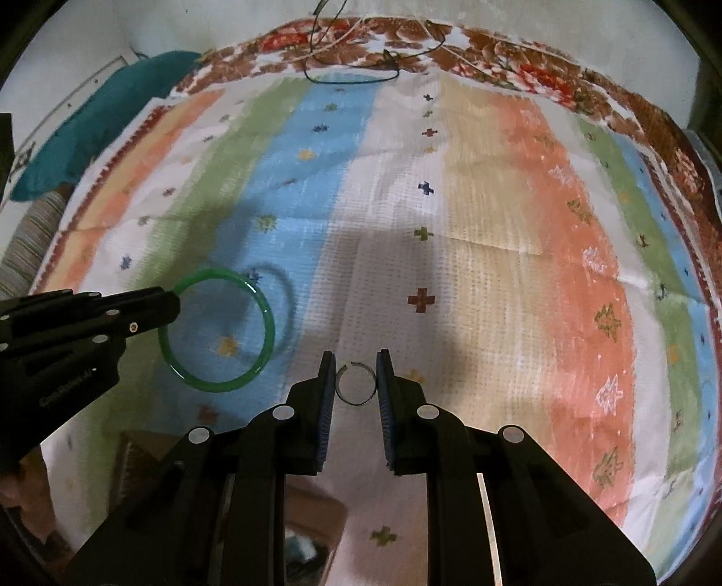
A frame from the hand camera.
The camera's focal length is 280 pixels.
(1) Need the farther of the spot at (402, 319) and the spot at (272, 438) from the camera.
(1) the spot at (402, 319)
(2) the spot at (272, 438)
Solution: (1)
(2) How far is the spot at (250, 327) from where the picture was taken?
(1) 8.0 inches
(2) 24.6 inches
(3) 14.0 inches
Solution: (1)
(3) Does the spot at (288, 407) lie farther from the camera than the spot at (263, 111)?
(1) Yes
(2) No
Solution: (2)
